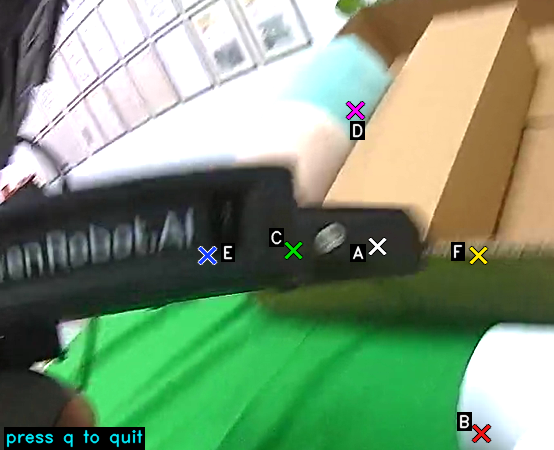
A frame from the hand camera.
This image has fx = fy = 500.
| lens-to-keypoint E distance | 3.3 inches |
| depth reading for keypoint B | 5.7 inches |
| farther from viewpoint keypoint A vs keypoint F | keypoint F |
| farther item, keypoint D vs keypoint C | keypoint D |
